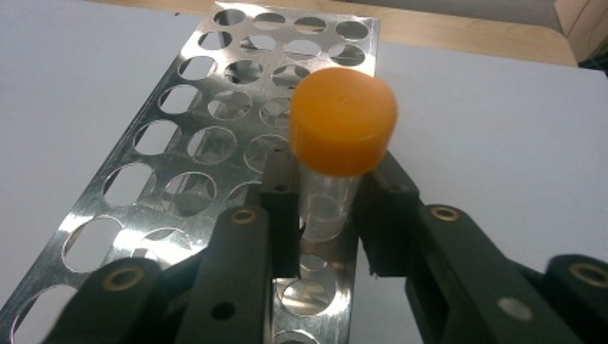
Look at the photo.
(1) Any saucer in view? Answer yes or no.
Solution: no
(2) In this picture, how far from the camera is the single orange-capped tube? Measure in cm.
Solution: 5.6 cm
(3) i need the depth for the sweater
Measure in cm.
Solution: not in the image
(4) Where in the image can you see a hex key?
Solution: not in the image
